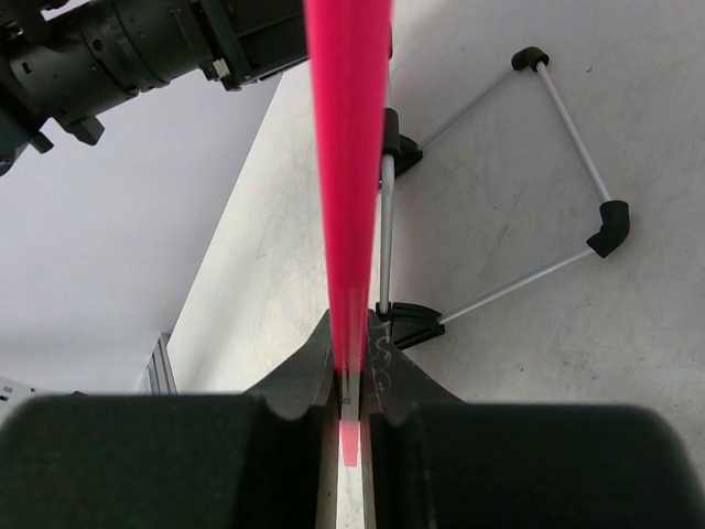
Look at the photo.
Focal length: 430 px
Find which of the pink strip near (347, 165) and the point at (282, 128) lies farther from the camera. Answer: the point at (282, 128)
